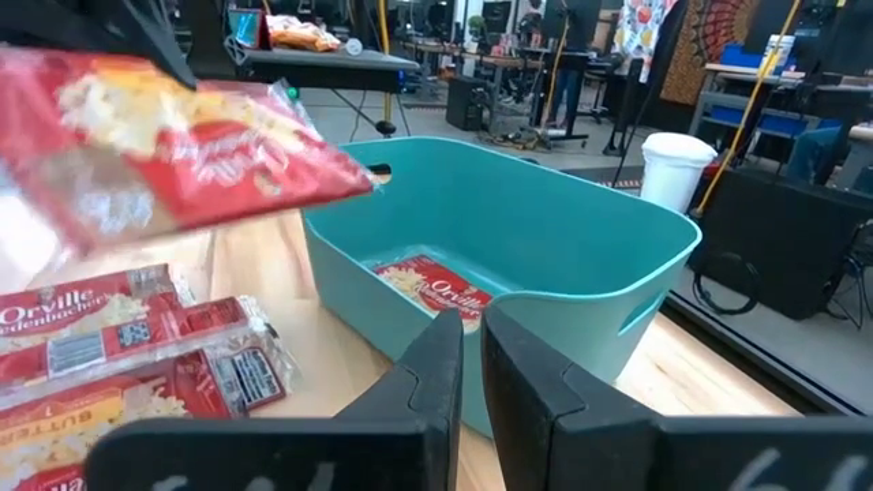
The basket located at (x=547, y=246) is at a depth of thirty-eight centimetres.
The left/right gap between the gripper fingers and the basket located at (x=547, y=246) measures nine centimetres to the right.
